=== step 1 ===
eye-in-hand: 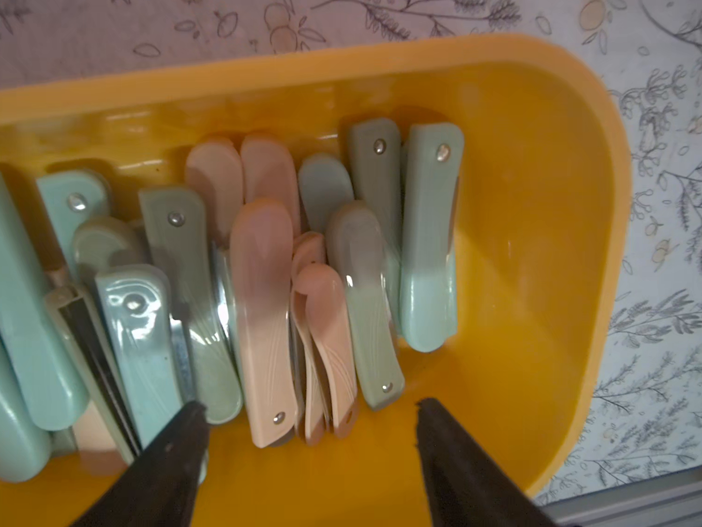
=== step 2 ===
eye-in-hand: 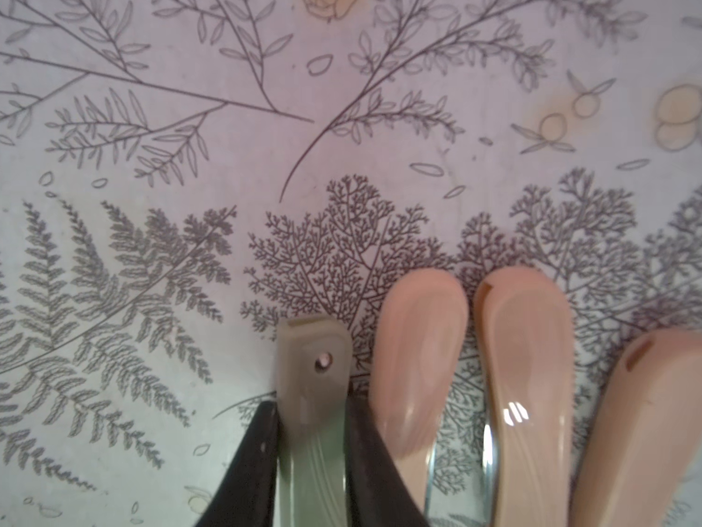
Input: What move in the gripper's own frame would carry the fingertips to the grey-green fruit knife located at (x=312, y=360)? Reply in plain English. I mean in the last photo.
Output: 0.0 centimetres right, 2.6 centimetres up and 0.1 centimetres back to get there.
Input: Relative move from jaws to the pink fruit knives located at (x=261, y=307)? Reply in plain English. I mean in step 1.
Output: Travel 2.0 centimetres left, 1.2 centimetres up and 3.9 centimetres forward.
